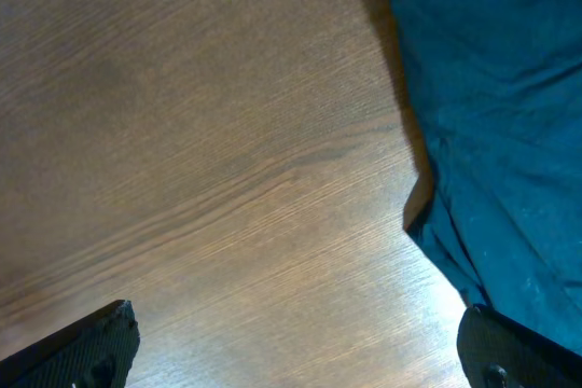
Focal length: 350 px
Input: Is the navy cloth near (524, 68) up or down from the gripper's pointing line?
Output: up
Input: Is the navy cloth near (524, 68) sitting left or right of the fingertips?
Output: right
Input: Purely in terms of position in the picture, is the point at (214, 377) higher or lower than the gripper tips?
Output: lower
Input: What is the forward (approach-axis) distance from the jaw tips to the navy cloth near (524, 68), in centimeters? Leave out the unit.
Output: 20.9
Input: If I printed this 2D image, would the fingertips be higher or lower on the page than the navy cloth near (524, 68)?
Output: lower
